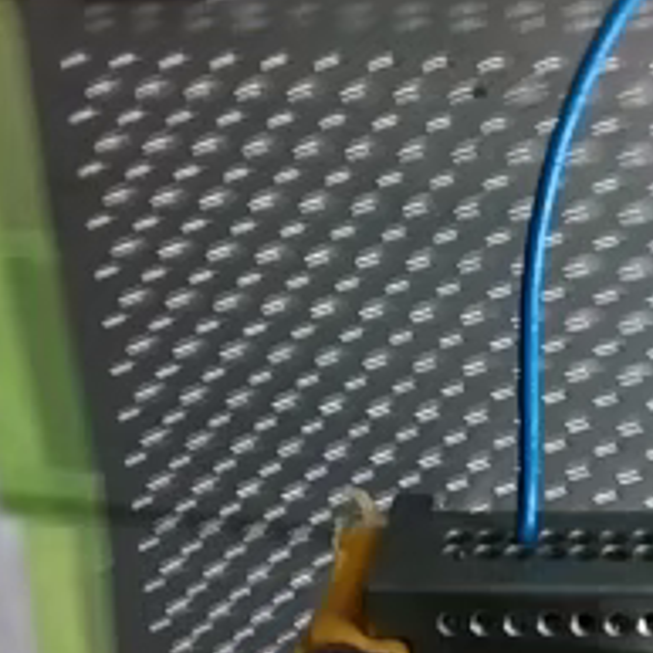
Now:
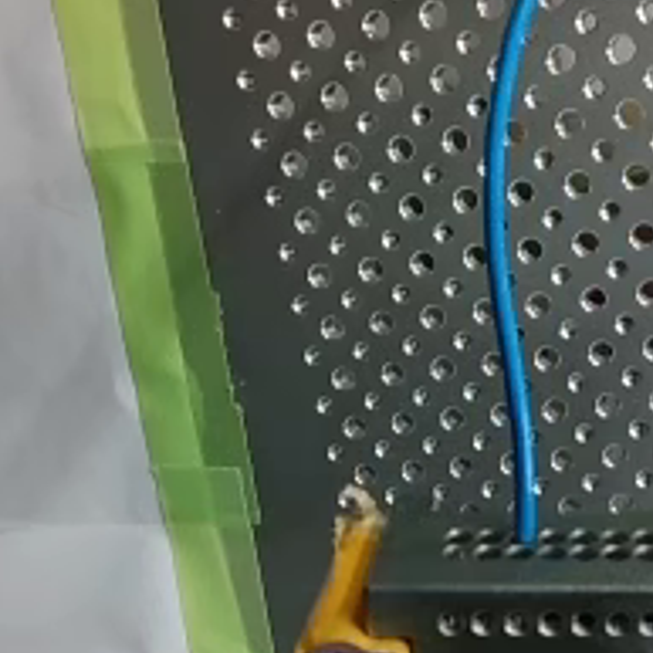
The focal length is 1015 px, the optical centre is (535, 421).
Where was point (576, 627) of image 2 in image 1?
moved
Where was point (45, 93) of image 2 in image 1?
[7, 632]
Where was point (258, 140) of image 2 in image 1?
out of view
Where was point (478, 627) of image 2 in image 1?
moved
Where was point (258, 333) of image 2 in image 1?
out of view
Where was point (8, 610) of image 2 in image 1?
out of view
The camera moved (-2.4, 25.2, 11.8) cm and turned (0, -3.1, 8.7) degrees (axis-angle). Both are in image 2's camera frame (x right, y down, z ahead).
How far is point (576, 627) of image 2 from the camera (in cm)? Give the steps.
In image 1: it moved, so can't triangulate
Depth by eye ≈ 11.0 cm
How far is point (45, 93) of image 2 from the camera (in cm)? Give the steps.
In image 1: (7, 632)
Lens distortion: small
With the camera's turn undone = (7, 632) rotated by (0, 3.1, -8.7) degrees = (111, 698)
Parallax in y = 698 − 93 = 605 px
Pixels from centre = 698 − 421 = 277 px
Depth = (focal length × move down − pixels from centre × move ahead) / parallax = (1015 × 25.2 − 277 × 11.8) / 605 = (25578 − 3268.6) / 605 = 22309.4 / 605 = 36.9 cm
